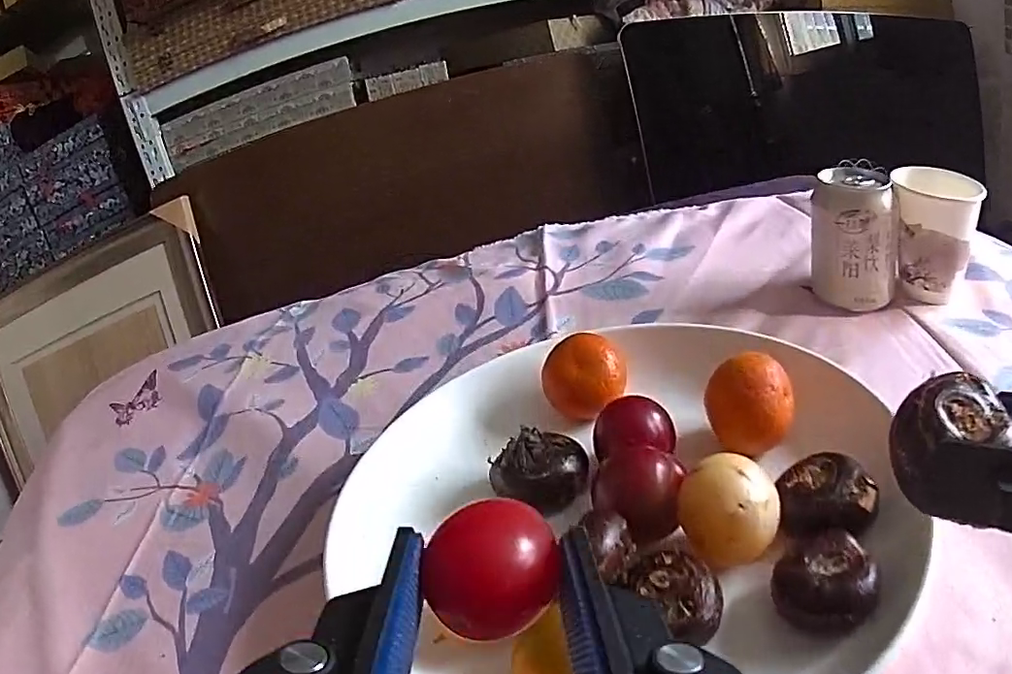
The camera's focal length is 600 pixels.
Input: At the same range, which of the red tomato @ [494, 560] or the drink can @ [849, 218] would return more points to a depth camera?
(a) the red tomato
(b) the drink can
Output: b
Input: If this scene were split into depth-ordered layers for compositing, would the layer for the paper cup @ [935, 206] sit above the layer for the red tomato @ [494, 560]?
(a) no
(b) yes
Output: a
Input: Suppose the length of the red tomato @ [494, 560] minus the length of the drink can @ [849, 218] came out below zero. Must something have gone wrong?
(a) no
(b) yes
Output: a
Input: If the paper cup @ [935, 206] tows the red tomato @ [494, 560] behind it, which way is the pair heading in the image, left or right?
(a) right
(b) left
Output: a
Input: Which direction would be a mistaken instruction for sliding from the paper cup @ [935, 206] over to the red tomato @ [494, 560] in this image, left or right?
(a) right
(b) left
Output: a
